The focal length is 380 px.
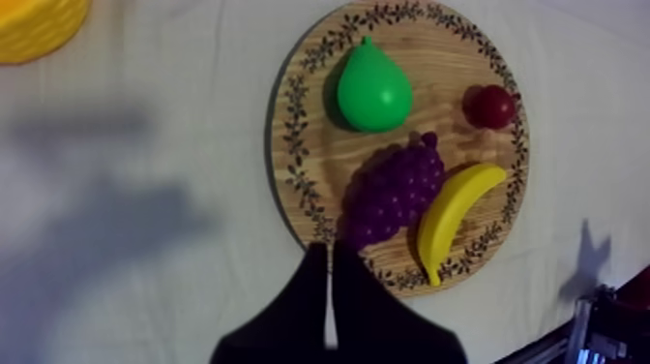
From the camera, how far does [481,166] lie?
0.390 meters

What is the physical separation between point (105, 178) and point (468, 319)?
1.438 feet

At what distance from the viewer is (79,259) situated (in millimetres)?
289

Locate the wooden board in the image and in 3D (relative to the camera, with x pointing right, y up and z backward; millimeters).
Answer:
(300, 145), at (-22, 36, -347)

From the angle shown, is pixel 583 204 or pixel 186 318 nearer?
pixel 186 318

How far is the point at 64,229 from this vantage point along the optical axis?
28.3 cm

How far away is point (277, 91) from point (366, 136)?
100 millimetres

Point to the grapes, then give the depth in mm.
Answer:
(396, 189), 325 mm

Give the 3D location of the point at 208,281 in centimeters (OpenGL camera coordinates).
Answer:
(-10.8, -9.0, -33.0)

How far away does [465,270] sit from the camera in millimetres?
412

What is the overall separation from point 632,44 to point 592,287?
1.808 ft

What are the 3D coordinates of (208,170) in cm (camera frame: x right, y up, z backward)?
(-10.5, 1.3, -32.9)

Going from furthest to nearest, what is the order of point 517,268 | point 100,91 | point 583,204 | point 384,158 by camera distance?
point 583,204, point 517,268, point 384,158, point 100,91

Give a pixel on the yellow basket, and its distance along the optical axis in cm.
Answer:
(34, 25), 19.7 cm

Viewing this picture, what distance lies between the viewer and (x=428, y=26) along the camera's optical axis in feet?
1.274

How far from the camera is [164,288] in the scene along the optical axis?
1.039ft

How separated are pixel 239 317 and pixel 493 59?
41.7cm

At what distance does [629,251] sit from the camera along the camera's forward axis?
57.0cm

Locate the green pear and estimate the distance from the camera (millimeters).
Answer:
(373, 90), 317 millimeters

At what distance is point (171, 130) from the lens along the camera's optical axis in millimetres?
317

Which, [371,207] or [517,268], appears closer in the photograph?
[371,207]
